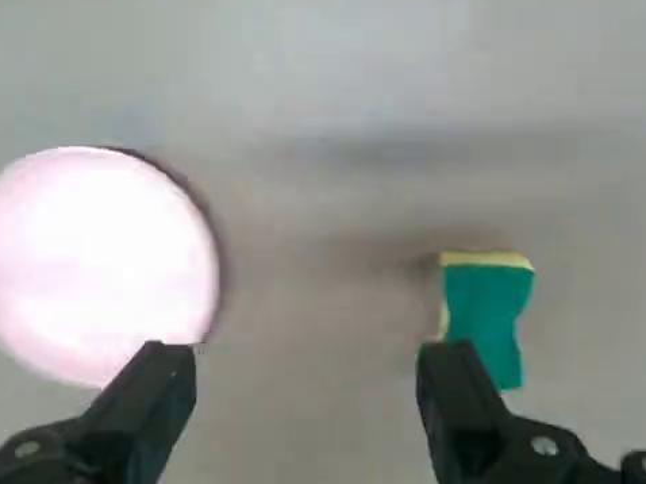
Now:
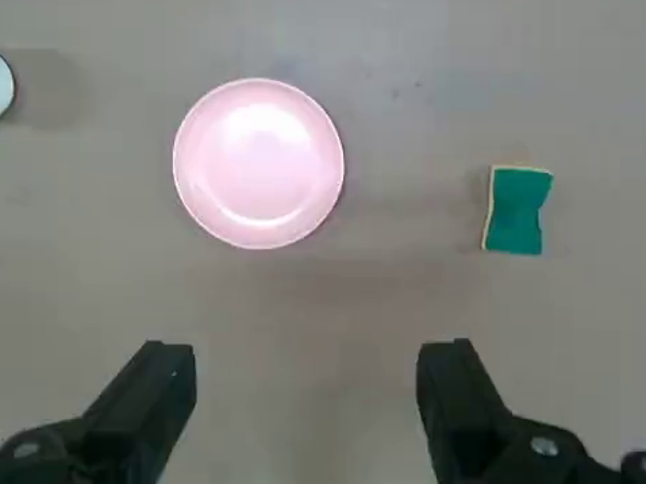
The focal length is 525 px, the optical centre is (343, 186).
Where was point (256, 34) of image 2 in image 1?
[75, 73]
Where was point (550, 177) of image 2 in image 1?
[531, 274]
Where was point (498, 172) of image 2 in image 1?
[451, 268]
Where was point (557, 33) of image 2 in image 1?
[536, 43]
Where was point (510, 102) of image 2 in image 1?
[466, 155]
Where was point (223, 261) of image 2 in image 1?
[69, 393]
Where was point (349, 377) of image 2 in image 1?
out of view
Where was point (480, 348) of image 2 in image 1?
out of view
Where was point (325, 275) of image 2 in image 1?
[210, 409]
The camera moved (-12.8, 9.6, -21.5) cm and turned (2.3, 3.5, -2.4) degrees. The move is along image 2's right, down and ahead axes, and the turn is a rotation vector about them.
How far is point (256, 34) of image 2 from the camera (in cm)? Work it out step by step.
Match in image 1: (75, 73)
Lens distortion: small
Corrected for the turn = (75, 73) rotated by (-2.3, -3.5, 2.4) degrees = (40, 79)
Disparity in x = 40 − 256 = -216 px
Pixels from centre = 40 − 343 = -303 px
Depth = (focal length × move right − pixels from centre × move ahead) / disparity = (525 × (-12.8) − (-303) × (-21.5)) / (-216) = (-6720 − 6514.5) / (-216) = -13234.5 / (-216) = 61.3 cm
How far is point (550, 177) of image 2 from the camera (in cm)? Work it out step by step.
Match in image 1: (531, 274)
Lens distortion: small
Corrected for the turn = (531, 274) rotated by (-2.3, -3.5, 2.4) degrees = (493, 301)
Disparity in y = 301 − 177 = 124 px
Pixels from centre = 301 − 186 = 115 px
Depth = (focal length × move down − pixels from centre × move ahead) / disparity = (525 × 9.6 − 115 × (-21.5)) / 124 = (5040 − (-2472.5)) / 124 = 7512.5 / 124 = 60.6 cm
